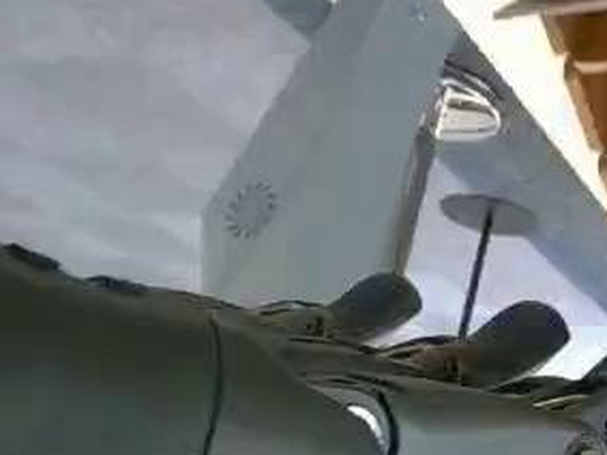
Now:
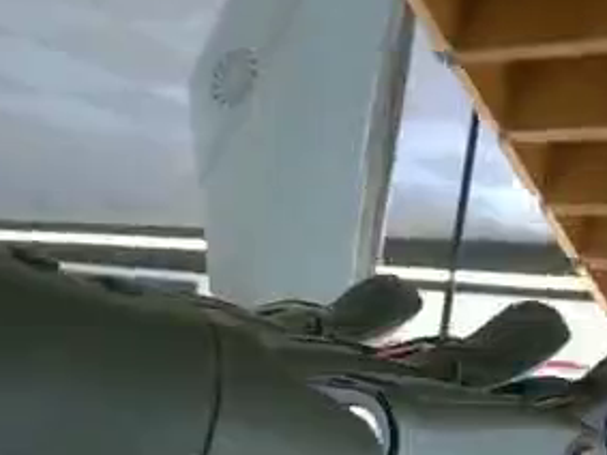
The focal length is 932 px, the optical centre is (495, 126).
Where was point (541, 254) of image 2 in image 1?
hidden
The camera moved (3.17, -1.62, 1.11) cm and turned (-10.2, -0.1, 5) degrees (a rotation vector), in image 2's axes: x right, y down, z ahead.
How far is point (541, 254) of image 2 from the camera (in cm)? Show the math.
Same point in image 1: hidden, so can't triangulate
Depth by eye ≈ 583.7 cm
